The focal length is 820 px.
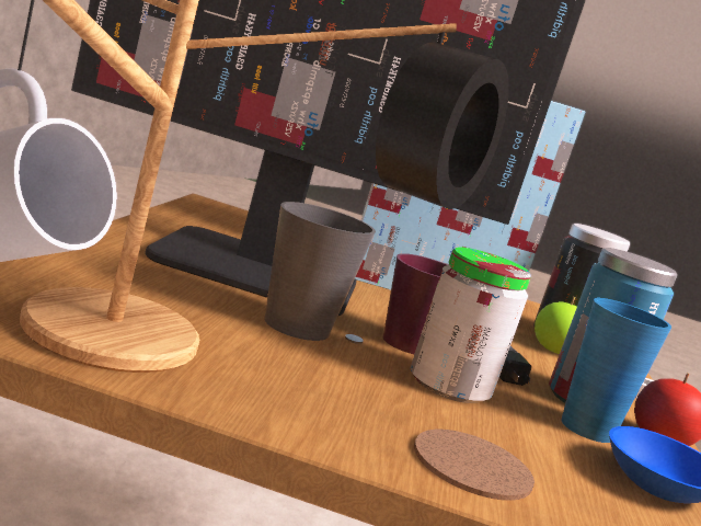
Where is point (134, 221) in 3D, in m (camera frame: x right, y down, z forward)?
(-0.161, -0.031, 0.611)

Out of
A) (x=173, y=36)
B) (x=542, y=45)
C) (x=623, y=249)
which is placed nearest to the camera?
(x=173, y=36)

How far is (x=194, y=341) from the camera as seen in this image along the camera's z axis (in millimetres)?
638

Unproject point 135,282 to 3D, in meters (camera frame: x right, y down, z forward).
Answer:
(-0.203, 0.018, 0.775)

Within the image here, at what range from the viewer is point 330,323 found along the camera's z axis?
0.77 m

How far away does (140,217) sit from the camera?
61.1cm

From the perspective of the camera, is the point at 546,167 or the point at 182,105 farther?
the point at 546,167

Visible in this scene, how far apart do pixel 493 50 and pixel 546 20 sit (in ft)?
0.20

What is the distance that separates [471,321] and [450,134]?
208 millimetres

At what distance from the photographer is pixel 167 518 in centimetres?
156.6

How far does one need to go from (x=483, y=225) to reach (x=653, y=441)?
0.37 metres

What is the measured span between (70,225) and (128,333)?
0.425ft

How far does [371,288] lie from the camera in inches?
39.50

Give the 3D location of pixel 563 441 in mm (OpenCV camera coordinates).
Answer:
(181, 152, 700)

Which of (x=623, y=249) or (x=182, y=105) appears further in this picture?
(x=623, y=249)

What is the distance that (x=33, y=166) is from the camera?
0.52 metres

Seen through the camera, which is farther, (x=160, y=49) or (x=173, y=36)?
(x=160, y=49)

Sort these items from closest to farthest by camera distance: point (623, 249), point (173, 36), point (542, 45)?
point (173, 36), point (542, 45), point (623, 249)

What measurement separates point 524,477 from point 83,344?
1.077 ft

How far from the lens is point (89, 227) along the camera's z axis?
1.640 feet

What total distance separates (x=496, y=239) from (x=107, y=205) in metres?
0.60

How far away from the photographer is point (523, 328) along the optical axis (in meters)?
1.03

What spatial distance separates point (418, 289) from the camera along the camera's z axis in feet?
2.57
